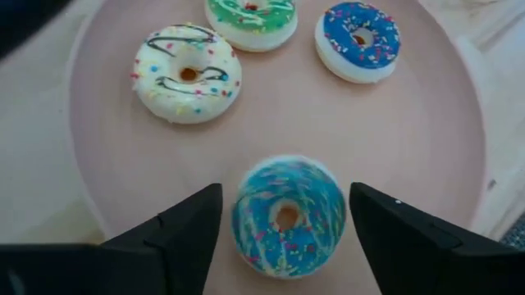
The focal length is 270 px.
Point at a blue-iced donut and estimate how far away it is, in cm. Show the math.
Pixel: (286, 217)
Edge pixels: (232, 217), (345, 217)
Apparent size = 345 - 232 = 113 px
Real size ≈ 4.4 cm
Distance = focal length × real size / apparent size = 270 × 4.4 / 113 = 10.5 cm
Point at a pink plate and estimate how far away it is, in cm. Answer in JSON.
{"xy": [426, 164], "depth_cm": 13.7}
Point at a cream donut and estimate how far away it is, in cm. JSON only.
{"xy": [188, 73], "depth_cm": 11.8}
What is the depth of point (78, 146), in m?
0.10
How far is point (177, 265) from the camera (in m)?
0.07
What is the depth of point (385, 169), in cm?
13.9
